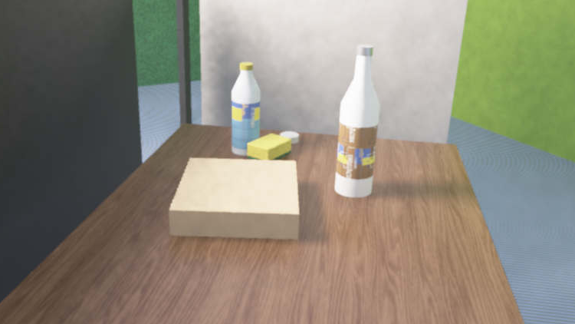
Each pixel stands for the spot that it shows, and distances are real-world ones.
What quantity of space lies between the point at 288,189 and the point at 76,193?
0.517 metres

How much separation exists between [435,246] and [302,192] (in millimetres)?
304

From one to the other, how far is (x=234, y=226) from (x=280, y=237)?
0.271 ft

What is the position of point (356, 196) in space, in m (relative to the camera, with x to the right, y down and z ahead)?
(0.140, 0.071, 1.181)

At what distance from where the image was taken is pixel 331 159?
137.6 cm

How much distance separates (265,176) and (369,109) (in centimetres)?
24.1

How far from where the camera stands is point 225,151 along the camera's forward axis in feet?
4.589

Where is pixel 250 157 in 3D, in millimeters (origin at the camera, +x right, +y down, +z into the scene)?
(-88, -10, 1356)

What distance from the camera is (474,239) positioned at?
1.038 meters

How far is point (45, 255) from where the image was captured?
1.171 m

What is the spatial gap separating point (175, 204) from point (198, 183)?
0.100 meters

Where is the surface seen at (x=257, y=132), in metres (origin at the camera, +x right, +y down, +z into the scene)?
(-0.071, -0.071, 1.377)

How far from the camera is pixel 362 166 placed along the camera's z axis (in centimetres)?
115.7

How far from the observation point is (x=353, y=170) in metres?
1.160

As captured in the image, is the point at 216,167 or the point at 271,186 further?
the point at 216,167

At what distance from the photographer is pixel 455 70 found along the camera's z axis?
5.443 feet

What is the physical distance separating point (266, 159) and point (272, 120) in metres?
0.478

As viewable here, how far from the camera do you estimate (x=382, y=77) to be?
66.76 inches

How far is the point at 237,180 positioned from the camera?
1115 millimetres
